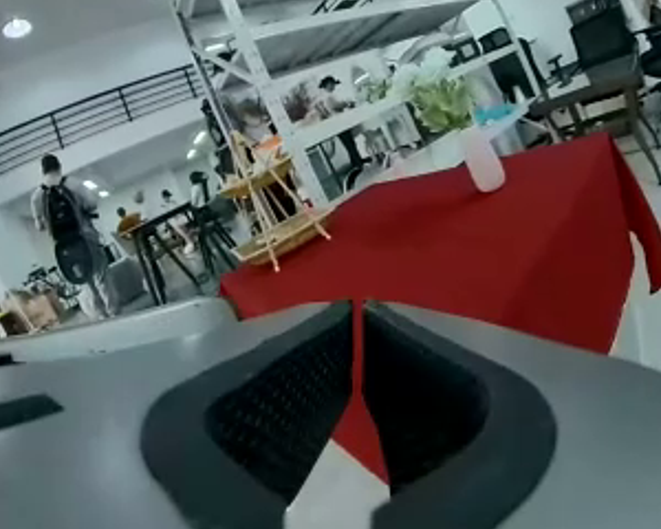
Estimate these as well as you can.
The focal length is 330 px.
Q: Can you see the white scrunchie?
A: No.
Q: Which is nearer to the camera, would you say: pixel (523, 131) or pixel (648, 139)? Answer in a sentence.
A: That's pixel (648, 139).
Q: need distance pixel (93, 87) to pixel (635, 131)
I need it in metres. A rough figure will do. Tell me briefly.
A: Around 7.28 metres.
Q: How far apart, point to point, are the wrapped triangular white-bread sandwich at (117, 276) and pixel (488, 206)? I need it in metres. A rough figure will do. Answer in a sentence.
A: I can't tell, because I don't see any wrapped triangular white-bread sandwich.
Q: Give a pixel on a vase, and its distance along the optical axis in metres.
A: (485, 166), 0.53 metres
